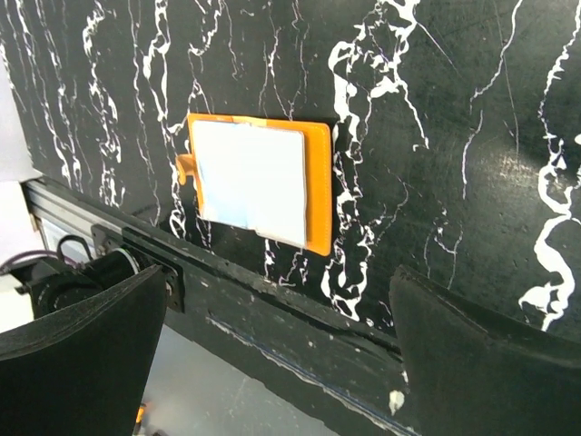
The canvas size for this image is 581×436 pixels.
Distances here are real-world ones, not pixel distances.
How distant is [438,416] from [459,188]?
17.4 centimetres

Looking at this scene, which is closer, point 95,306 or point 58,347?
point 58,347

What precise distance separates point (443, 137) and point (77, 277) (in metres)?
0.41

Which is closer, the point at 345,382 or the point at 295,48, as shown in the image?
the point at 295,48

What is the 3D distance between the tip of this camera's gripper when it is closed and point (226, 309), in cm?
32.2

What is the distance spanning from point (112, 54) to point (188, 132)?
0.13 meters

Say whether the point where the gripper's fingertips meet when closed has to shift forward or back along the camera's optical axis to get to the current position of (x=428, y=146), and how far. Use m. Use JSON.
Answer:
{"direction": "forward", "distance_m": 0.102}

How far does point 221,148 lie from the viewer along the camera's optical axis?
0.34 metres

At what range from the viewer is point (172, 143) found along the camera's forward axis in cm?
40.2

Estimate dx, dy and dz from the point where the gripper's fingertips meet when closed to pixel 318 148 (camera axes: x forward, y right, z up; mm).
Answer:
(134, 25, 70)

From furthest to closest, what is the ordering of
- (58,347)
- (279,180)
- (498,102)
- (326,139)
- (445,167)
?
1. (279,180)
2. (326,139)
3. (445,167)
4. (498,102)
5. (58,347)

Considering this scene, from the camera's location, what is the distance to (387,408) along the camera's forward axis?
0.35 meters

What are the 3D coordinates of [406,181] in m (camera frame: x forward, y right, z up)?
(0.267, 0.078, 0.025)

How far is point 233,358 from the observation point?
470mm

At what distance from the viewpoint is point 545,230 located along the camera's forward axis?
22.7 centimetres

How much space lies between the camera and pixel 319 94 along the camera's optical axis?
0.931 ft

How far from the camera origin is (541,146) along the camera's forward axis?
0.21 m

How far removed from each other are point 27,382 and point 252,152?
268 millimetres

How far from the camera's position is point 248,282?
0.41 m

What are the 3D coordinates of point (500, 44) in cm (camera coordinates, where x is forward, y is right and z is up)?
(21.0, 11.1, 9.2)

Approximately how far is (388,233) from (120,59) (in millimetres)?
329

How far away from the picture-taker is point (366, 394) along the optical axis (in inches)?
14.31

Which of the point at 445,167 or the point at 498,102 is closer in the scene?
the point at 498,102

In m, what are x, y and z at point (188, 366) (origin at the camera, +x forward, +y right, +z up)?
(0.552, -0.145, -0.211)

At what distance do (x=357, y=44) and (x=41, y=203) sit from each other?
2.151ft

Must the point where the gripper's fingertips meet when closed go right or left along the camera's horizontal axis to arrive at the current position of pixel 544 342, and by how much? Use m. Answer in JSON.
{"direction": "right", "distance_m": 0.055}

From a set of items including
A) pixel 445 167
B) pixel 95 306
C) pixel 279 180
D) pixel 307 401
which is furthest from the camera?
pixel 307 401
